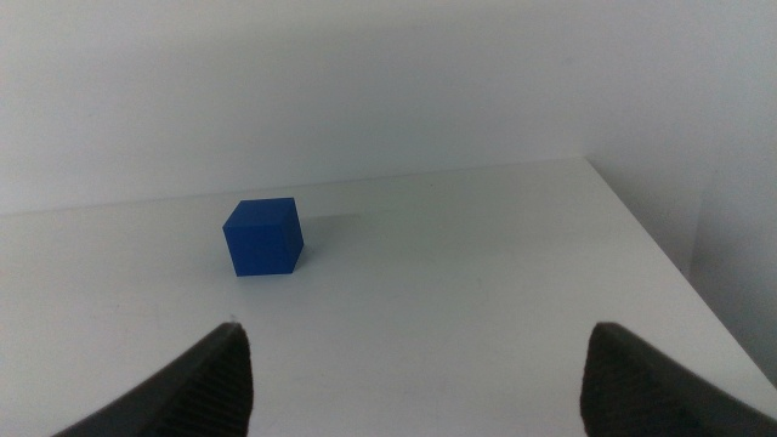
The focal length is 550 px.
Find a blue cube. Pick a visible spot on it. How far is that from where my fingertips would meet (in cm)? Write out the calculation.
Where the fingertips would meet: at (419, 363), depth ≈ 11.9 cm
Blue cube: at (262, 232), depth ≈ 46.4 cm
Ahead = object depth - fingertip depth = 46.4 - 11.9 = 34.5 cm
Right of the fingertips ≈ -11.3 cm
Down from the fingertips ≈ -1.9 cm
Distance = √(ahead² + right² + down²) = √(34.5² + (-11.3)² + (-1.9)²) = 36.4 cm
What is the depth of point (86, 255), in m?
0.55
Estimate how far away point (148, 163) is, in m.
0.66
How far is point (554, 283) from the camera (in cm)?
44.2
